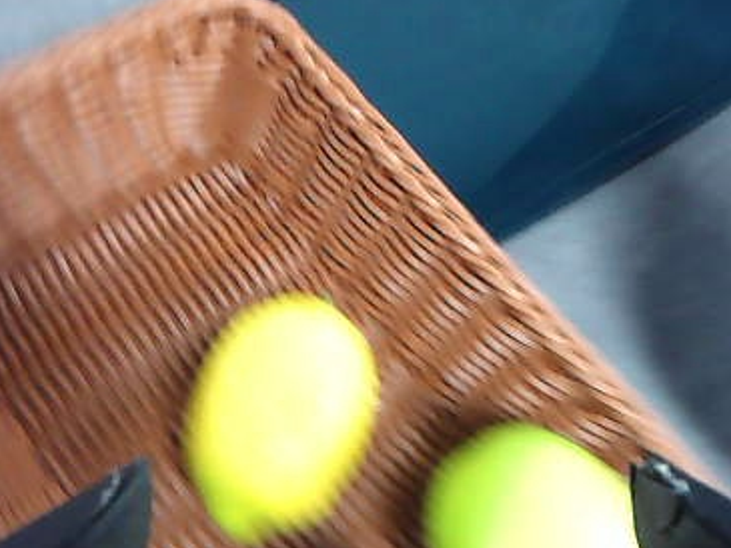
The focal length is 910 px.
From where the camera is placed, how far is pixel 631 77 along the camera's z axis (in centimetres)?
44.4

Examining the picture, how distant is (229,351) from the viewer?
294 mm

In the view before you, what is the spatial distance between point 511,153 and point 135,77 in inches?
6.57

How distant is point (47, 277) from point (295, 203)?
3.87 inches

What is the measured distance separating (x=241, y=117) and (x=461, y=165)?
100mm

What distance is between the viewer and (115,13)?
41.1cm

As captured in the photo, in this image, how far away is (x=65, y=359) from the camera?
0.33 metres

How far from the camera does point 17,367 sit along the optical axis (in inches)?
12.87

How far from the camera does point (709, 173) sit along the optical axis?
0.43 meters

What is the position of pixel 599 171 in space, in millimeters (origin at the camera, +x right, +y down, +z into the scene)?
(107, -47, 415)

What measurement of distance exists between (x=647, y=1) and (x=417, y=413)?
259 mm

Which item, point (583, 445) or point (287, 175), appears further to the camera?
point (287, 175)

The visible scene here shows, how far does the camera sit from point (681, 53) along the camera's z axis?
456 millimetres

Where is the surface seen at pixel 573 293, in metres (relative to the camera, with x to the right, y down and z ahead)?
(0.090, 0.008, 0.392)

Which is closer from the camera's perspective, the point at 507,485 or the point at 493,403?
the point at 507,485

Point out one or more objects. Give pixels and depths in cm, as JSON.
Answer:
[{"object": "lemon", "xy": [283, 413], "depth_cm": 28.4}, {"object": "brown wicker basket", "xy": [43, 185], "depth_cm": 34.4}]

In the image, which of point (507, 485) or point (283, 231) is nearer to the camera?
point (507, 485)

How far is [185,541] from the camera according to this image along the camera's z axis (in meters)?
0.31
